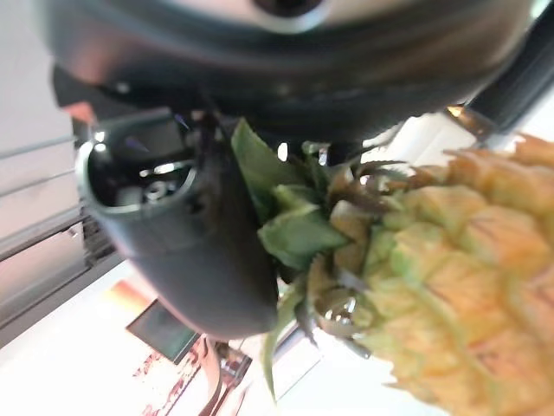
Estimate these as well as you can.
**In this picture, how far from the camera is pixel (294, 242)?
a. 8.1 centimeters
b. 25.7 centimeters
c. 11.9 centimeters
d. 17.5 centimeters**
a

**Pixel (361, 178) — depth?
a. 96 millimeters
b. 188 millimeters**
a

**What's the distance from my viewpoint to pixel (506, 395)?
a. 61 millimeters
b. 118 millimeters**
a

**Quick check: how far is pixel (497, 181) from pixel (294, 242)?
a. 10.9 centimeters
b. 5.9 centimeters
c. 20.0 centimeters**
b

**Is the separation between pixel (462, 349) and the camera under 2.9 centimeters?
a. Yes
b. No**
b

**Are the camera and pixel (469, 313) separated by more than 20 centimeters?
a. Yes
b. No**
b

